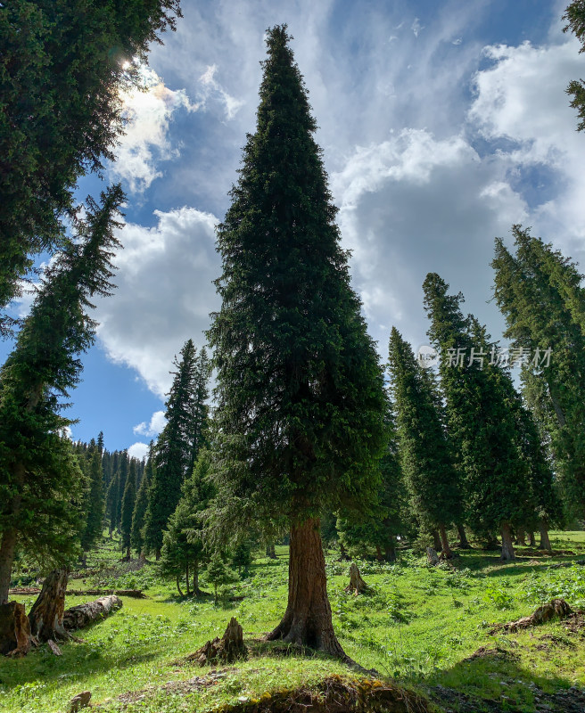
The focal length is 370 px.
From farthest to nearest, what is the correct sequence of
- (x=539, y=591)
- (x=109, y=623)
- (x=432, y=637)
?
(x=109, y=623)
(x=539, y=591)
(x=432, y=637)

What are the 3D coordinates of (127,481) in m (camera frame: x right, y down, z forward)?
(-33.19, 25.27, 74.06)

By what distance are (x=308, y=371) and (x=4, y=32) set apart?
8.96 metres

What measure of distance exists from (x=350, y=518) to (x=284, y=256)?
8.19 m

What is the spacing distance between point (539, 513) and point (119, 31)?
33.0m

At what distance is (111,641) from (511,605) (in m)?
13.9

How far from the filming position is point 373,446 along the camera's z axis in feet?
33.6

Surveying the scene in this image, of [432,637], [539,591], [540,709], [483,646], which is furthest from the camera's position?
[539,591]

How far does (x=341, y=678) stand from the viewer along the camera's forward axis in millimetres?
5449

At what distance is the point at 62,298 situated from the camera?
57.0 feet

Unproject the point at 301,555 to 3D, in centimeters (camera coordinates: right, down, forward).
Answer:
(24, 519, 957)

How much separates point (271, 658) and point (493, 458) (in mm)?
23198

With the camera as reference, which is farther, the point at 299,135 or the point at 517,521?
the point at 517,521

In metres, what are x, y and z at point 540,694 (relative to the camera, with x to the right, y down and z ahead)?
(4.60, 6.27, 6.80)

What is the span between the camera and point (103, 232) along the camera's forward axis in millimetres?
20141

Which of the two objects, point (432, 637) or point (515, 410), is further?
point (515, 410)

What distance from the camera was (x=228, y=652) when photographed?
770 centimetres

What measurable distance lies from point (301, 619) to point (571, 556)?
74.1ft

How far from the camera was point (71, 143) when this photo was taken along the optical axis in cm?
798

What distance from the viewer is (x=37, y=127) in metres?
6.98

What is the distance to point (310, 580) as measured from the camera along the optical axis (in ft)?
30.6

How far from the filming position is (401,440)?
3206 cm

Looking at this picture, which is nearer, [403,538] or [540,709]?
[540,709]
